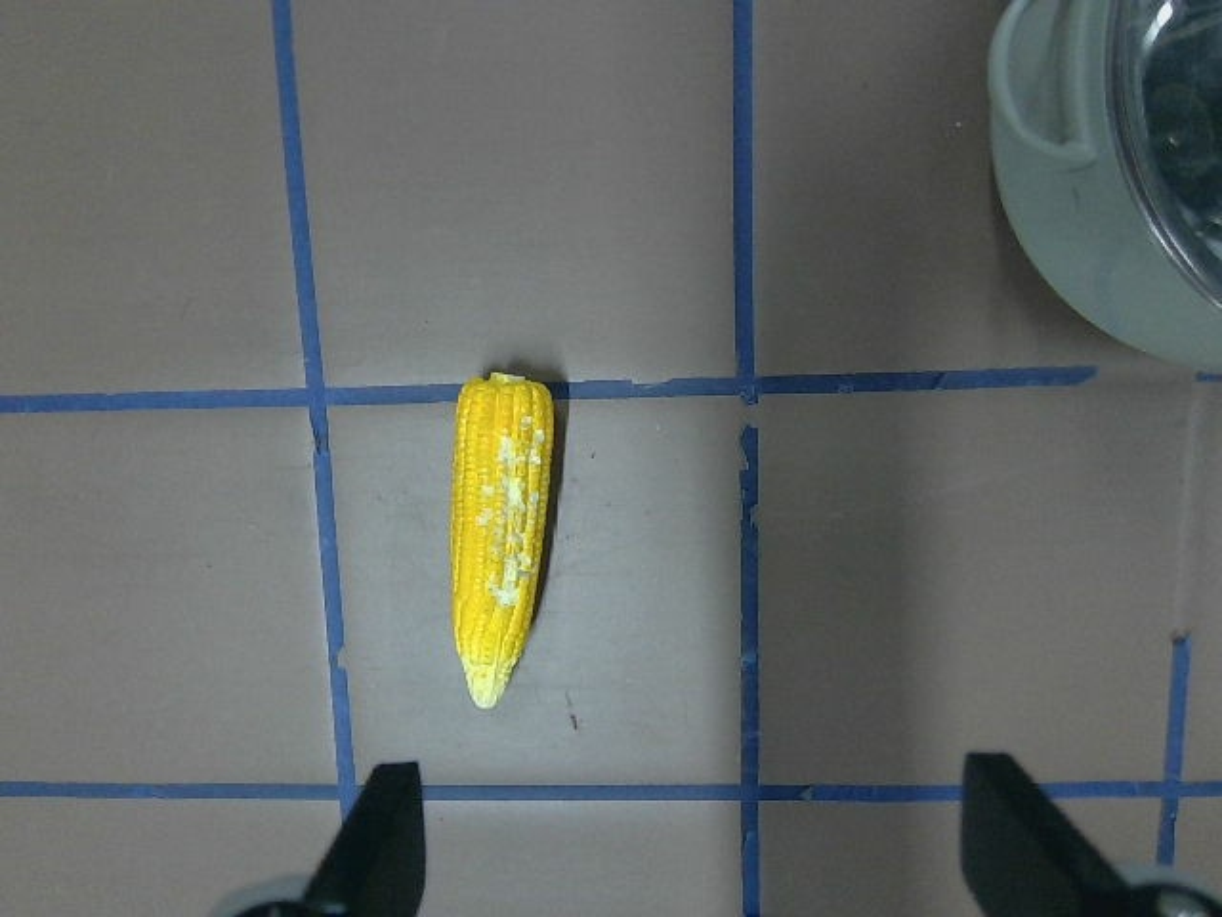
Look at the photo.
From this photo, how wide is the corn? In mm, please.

45 mm

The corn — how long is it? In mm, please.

176 mm

